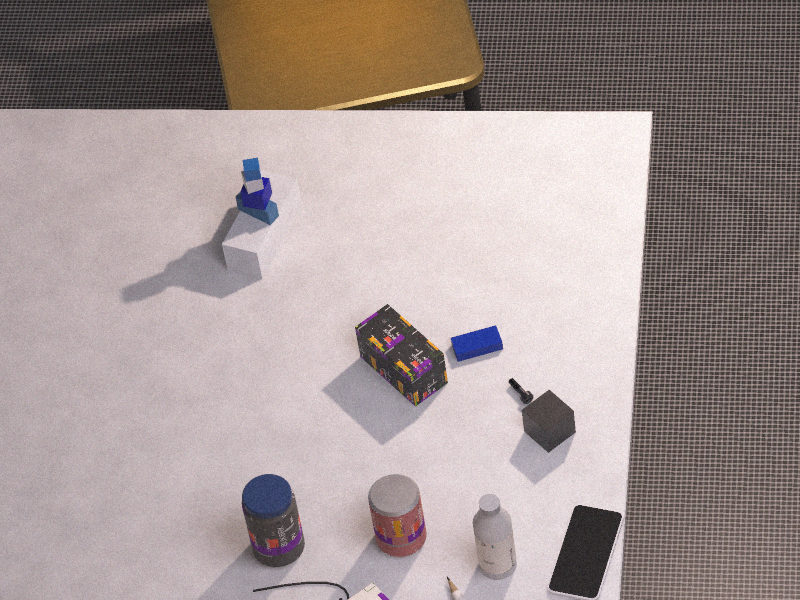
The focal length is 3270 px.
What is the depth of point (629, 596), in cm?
538.8
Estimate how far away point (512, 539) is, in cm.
463.0
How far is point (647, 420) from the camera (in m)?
5.610
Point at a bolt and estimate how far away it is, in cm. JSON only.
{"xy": [521, 391], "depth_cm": 486.6}
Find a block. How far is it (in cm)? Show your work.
Pixel: (548, 421)
Edge pixels: (534, 401), (563, 440)
Apparent span = √((563 − 534)² + (440 − 401)²) = 49 px
Physical span ≈ 7.3 cm
Distance from the camera = focal length × physical span / apparent span = 3270 × 7.3 / 49 = 487.2 cm
